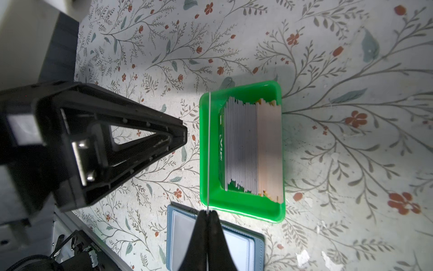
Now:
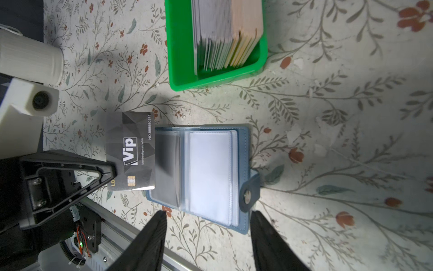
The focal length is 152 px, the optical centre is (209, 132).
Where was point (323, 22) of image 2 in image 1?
[330, 177]
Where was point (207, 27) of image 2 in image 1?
[236, 175]
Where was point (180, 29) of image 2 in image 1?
[211, 149]
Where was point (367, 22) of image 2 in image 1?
[364, 191]
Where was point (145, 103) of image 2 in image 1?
[169, 181]
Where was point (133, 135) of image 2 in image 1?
hidden
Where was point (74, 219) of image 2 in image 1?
[93, 265]
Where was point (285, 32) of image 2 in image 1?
[298, 172]
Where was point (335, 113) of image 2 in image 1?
[337, 254]
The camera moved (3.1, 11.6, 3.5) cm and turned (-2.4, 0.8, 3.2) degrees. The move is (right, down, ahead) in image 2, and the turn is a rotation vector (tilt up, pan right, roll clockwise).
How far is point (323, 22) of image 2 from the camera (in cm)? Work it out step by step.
In image 1: (330, 177)
Lens distortion: small, but non-square pixels can throw off triangulation
Depth ≈ 12.6 cm
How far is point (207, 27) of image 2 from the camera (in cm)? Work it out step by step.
In image 1: (236, 175)
Lens distortion: small, but non-square pixels can throw off triangulation
Depth ≈ 12.5 cm
